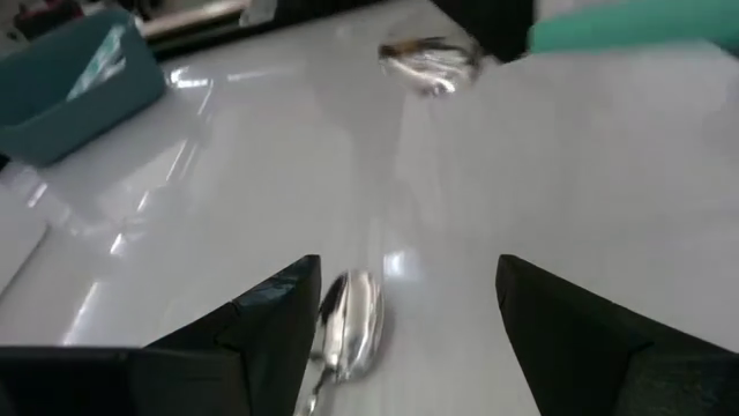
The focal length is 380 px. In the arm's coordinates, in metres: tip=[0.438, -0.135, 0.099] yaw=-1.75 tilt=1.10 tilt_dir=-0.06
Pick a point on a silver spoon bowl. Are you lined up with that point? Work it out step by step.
Silver spoon bowl: pixel (350, 324)
Spot straight below the gripper: (438, 384)
Error right in the picture ≈ -0.043 m
Error up in the picture ≈ 0.032 m
Picture right, in the arm's axes = (cos(yaw), sin(yaw)) = (cos(-1.75), sin(-1.75)) = (-0.178, -0.984)
Picture up, in the arm's axes = (-sin(yaw), cos(yaw)) = (0.984, -0.178)
Move = error right × picture right + error up × picture up = -0.043 × (-0.178, -0.984) + 0.032 × (0.984, -0.178) = (0.039, 0.037) m
Goal = tip + move = (0.438, -0.135) + (0.039, 0.037) = (0.477, -0.098) m
Length of the move = √(0.039² + 0.037²) = 0.054 m
Lined up (within 0.02 m)? 0.054 ≥ 0.02, so no
